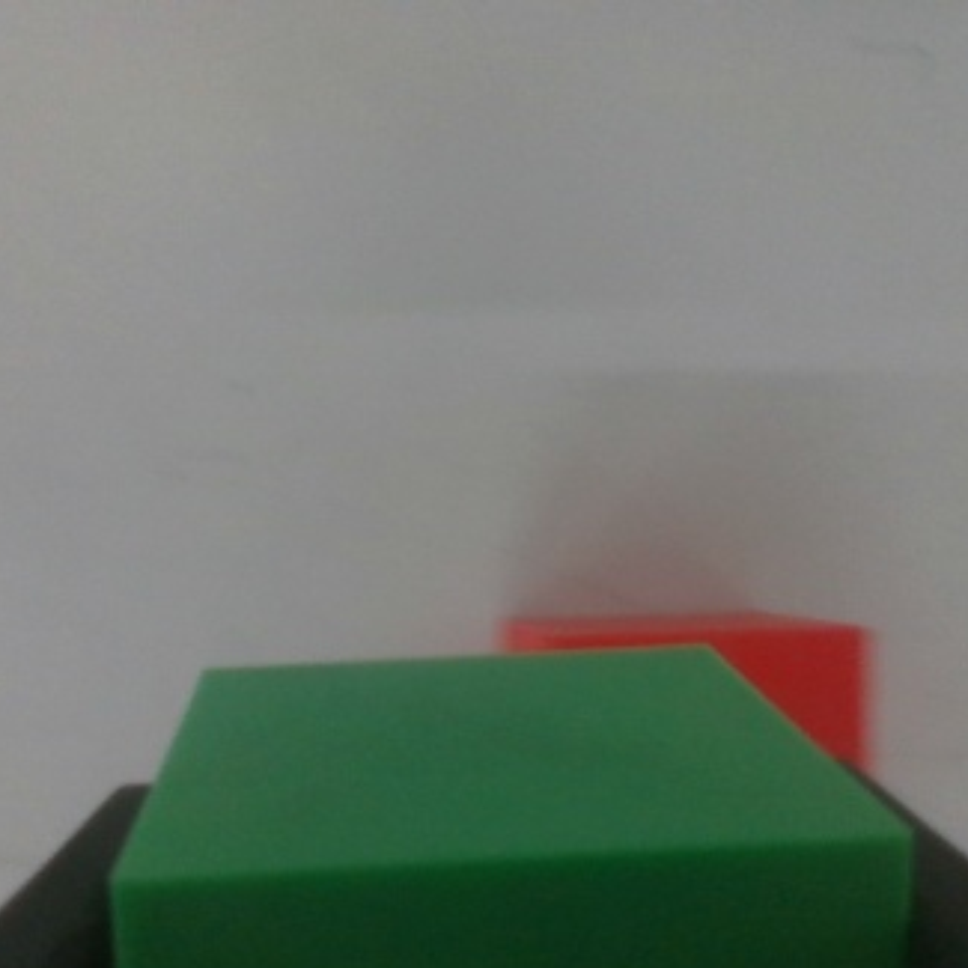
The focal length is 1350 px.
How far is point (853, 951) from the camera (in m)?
0.097
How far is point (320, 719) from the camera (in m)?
0.130
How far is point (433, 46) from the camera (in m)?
0.257
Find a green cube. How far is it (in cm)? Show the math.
Position in the image: (501, 862)
Edges: (120, 860), (909, 860)
Size in pixels = 909 − 120 = 789 px
Physical size ≈ 5.6 cm
Depth = focal length × physical size ÷ size in pixels = 1350 × 5.6 ÷ 789 = 9.6 cm
